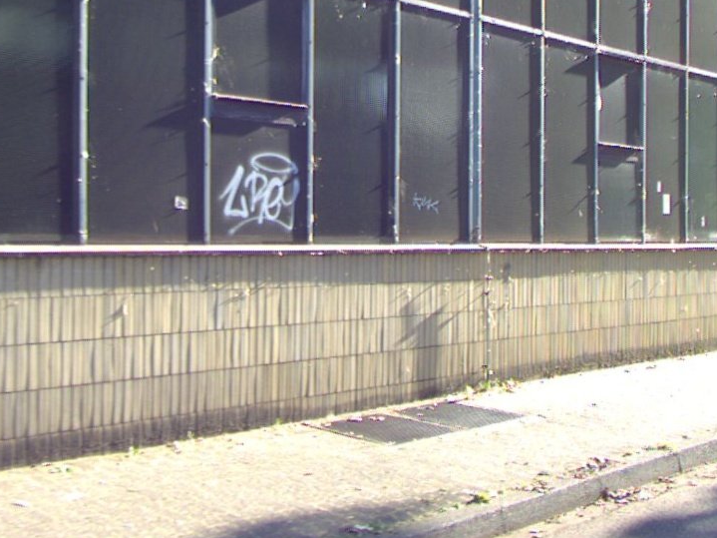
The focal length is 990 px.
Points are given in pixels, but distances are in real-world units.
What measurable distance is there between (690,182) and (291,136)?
6.13m

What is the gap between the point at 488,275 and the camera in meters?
8.78

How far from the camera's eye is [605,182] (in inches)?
409

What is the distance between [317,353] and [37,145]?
8.56 ft

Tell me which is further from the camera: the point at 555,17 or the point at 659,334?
the point at 659,334

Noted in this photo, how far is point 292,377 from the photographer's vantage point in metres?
7.07

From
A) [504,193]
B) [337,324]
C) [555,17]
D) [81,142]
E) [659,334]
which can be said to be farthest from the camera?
[659,334]

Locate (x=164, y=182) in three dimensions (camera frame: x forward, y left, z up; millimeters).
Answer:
(6357, 1271, 542)

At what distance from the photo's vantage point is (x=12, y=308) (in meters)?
5.45

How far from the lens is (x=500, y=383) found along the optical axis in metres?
8.69

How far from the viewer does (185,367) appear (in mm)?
6374

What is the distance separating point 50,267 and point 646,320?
710 cm

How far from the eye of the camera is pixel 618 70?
10.5 metres

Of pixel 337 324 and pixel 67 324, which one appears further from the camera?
pixel 337 324

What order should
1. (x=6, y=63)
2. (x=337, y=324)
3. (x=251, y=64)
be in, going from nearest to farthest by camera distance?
(x=6, y=63)
(x=251, y=64)
(x=337, y=324)

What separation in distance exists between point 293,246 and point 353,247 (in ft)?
2.17

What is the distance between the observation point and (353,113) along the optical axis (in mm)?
7638

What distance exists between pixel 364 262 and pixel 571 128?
3.30m

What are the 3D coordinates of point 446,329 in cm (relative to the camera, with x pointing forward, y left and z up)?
(835, -70, -48)

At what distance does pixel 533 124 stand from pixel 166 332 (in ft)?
14.9

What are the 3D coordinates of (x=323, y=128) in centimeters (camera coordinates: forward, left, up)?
(736, 27, 100)

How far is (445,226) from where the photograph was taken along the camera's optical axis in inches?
334

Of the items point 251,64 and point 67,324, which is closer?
point 67,324
